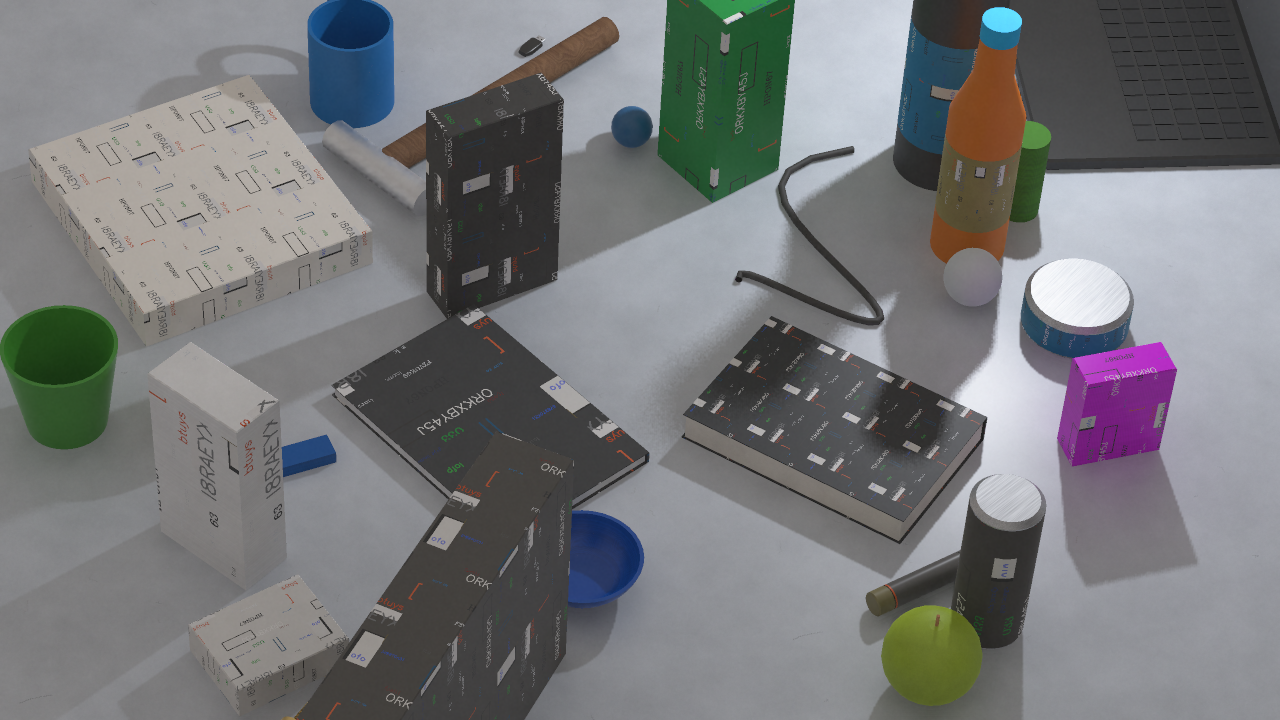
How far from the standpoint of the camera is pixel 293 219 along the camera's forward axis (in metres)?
2.58

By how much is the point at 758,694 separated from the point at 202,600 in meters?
0.40

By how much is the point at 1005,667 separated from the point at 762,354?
1.078 feet

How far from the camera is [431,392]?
2.49 metres

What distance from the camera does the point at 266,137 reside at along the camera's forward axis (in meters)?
2.65

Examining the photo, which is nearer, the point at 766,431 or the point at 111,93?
the point at 766,431

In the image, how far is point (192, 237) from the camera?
2.56 metres

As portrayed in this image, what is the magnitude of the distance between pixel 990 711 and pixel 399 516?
1.489 feet

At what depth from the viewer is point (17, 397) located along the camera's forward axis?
2.42 meters

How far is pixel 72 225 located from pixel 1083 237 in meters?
0.81

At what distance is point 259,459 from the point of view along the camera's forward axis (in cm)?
228.3

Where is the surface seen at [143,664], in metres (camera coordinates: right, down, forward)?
(-0.347, 0.213, 2.305)

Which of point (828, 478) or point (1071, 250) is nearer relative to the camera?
point (828, 478)

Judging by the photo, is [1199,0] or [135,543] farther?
[1199,0]

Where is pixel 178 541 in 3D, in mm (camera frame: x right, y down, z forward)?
(-333, 131, 2384)

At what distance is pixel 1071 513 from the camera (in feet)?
8.03

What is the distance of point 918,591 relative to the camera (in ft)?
7.77
